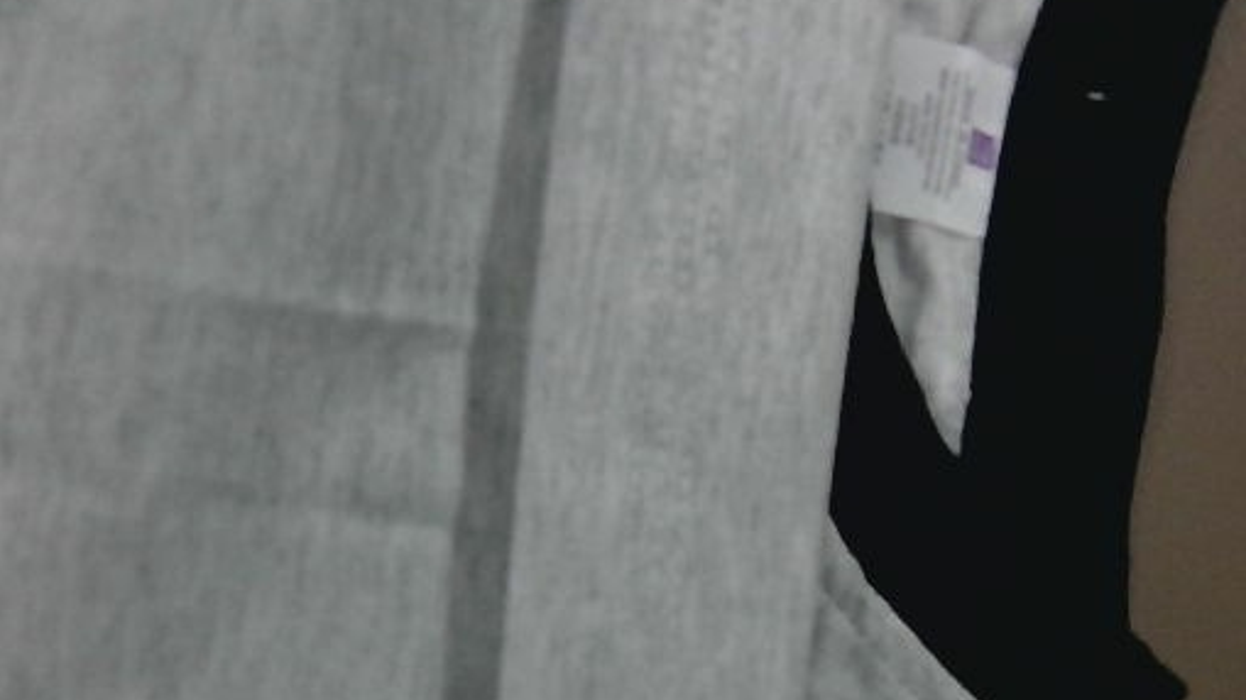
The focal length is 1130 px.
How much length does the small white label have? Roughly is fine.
25 millimetres.
